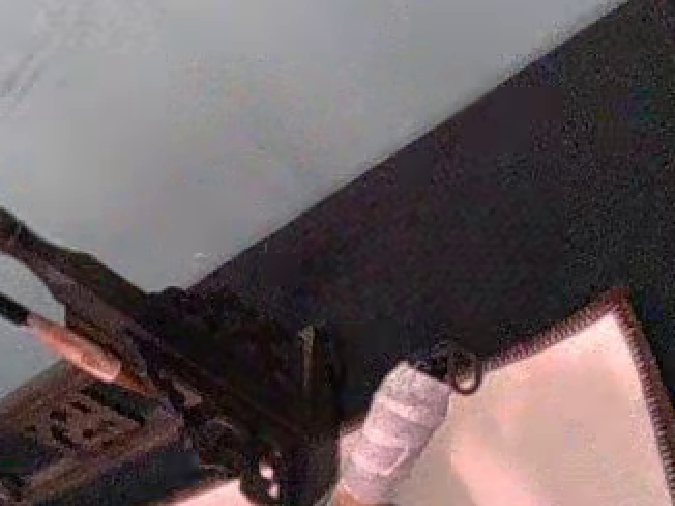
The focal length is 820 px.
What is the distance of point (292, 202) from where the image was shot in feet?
1.516

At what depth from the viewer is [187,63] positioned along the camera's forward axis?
39.7 centimetres

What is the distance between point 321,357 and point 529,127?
135 mm

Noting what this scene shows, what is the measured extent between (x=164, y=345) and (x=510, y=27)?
0.218 metres

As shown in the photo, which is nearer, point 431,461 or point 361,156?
point 431,461

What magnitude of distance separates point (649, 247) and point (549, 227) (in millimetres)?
45

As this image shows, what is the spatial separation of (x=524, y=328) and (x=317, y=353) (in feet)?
0.302

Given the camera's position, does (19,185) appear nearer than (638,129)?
No

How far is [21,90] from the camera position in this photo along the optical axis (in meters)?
0.409

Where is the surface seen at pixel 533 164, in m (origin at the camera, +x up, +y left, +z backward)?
(0.037, -0.082, -0.348)

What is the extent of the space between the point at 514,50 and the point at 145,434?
241mm

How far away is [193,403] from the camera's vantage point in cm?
28.4

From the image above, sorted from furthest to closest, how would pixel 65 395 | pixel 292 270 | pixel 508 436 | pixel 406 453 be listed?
1. pixel 292 270
2. pixel 65 395
3. pixel 508 436
4. pixel 406 453

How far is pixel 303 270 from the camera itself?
427mm

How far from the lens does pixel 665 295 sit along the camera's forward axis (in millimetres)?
270

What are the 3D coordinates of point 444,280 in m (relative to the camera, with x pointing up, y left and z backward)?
(-0.012, -0.045, -0.348)

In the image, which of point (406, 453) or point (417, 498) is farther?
point (417, 498)

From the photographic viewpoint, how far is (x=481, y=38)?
0.386 m

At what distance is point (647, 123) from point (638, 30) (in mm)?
54

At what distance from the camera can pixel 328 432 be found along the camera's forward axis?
33.0cm

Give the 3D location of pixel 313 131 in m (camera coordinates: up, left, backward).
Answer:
(0.063, 0.013, -0.427)

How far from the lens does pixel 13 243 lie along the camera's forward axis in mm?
250

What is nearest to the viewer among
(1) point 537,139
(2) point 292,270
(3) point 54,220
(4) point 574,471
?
(4) point 574,471
